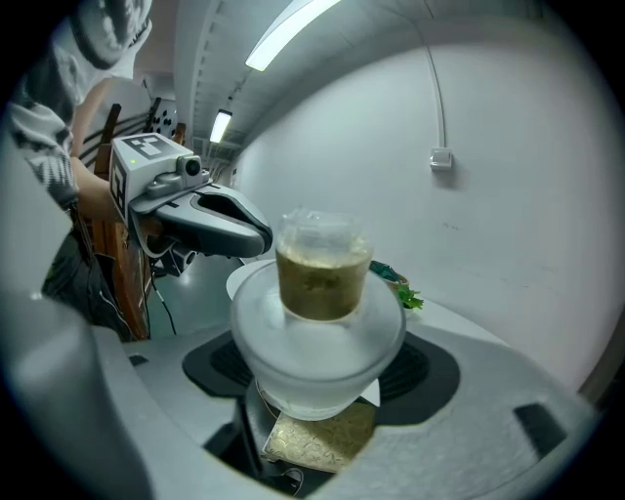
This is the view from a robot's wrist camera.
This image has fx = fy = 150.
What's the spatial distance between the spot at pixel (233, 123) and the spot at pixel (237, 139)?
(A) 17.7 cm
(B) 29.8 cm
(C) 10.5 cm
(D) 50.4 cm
D
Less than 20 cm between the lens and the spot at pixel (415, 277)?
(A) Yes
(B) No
B
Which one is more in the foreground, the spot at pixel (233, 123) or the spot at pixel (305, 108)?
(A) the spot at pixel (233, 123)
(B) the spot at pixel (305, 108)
B
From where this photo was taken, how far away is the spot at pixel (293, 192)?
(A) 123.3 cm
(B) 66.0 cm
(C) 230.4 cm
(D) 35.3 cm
A
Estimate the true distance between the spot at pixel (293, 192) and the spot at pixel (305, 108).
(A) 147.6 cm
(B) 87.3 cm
B
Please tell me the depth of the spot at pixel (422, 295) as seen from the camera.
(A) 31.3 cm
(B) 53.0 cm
B
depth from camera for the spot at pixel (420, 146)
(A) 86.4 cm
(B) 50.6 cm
B
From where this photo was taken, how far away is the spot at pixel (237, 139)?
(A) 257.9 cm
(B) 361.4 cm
A
